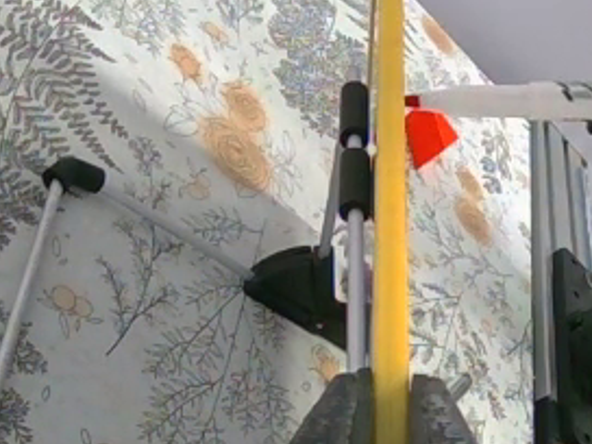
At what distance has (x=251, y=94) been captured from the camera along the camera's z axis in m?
0.518

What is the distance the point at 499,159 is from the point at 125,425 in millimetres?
475

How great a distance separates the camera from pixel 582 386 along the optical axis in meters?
0.579

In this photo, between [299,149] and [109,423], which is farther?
[299,149]

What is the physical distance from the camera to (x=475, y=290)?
22.76 inches

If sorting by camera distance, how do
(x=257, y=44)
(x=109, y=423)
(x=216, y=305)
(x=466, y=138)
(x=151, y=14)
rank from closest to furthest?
(x=109, y=423) < (x=216, y=305) < (x=151, y=14) < (x=257, y=44) < (x=466, y=138)

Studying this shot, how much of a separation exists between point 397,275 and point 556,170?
0.690 meters

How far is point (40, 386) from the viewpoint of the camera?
315 millimetres

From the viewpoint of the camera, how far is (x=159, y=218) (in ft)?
1.318

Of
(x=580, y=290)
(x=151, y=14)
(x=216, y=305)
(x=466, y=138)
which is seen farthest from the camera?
(x=466, y=138)

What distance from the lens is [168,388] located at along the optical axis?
0.353 metres

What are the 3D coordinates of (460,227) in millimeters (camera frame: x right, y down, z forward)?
(110, 4, 611)

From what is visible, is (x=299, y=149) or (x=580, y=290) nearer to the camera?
(x=299, y=149)

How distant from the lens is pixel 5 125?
1.224 feet

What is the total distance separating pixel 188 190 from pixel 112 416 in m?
0.131

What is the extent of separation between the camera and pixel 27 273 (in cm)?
33.6

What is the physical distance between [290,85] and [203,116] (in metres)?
0.095

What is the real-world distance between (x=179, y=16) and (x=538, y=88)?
1.002 feet

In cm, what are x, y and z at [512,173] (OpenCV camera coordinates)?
(17.4, -3.9, 73.8)

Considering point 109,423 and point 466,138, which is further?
point 466,138

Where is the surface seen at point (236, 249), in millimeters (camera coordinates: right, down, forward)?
(-26, 13, 430)

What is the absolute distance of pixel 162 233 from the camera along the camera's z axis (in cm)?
40.0

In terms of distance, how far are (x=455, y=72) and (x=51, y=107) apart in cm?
44.7
